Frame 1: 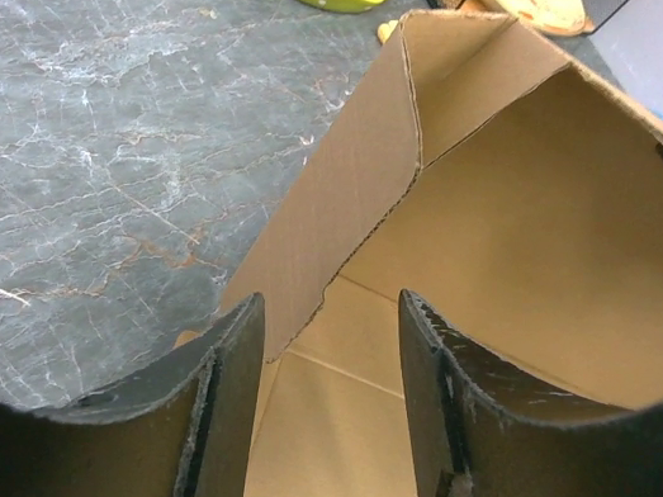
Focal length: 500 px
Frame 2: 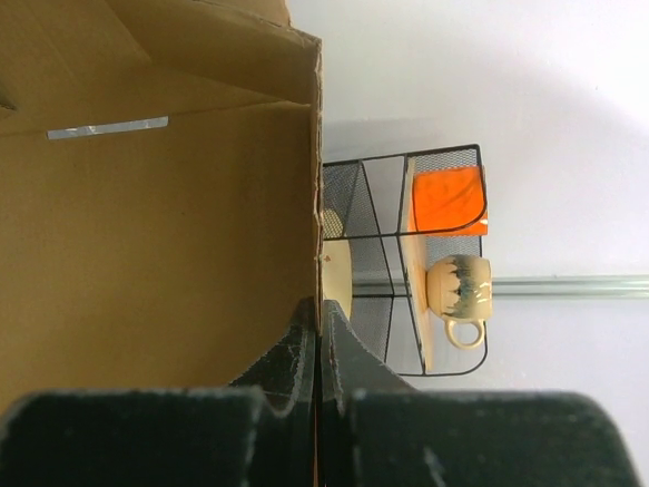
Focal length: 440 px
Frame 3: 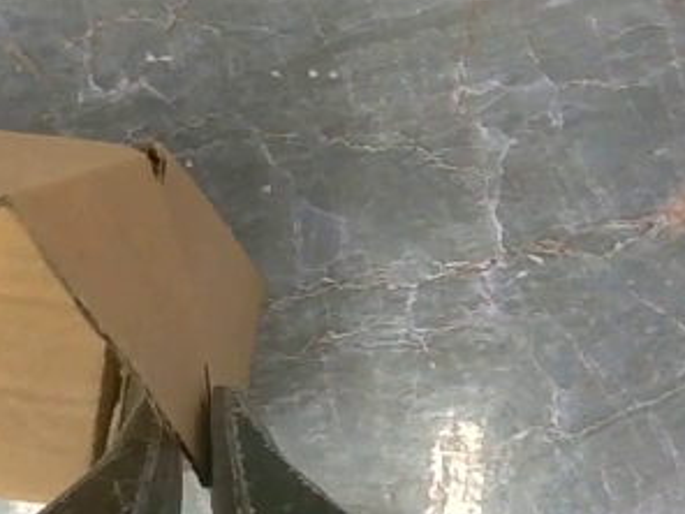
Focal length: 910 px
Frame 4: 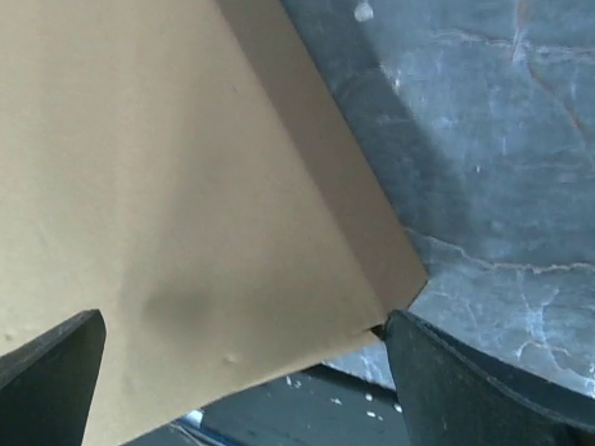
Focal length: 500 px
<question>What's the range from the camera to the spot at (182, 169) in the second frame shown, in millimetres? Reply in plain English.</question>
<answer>It's roughly 181 mm from the lens.</answer>
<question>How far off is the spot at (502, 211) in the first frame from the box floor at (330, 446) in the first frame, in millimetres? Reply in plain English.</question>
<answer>Roughly 152 mm in a straight line.</answer>
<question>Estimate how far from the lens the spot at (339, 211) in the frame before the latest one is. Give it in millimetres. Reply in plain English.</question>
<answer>329 mm from the camera.</answer>
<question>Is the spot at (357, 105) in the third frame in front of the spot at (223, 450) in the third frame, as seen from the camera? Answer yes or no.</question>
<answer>No.</answer>
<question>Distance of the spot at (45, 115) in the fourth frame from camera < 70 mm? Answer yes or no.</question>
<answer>No.</answer>
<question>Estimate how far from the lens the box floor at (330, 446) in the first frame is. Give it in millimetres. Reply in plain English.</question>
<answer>I'd say 265 mm.</answer>
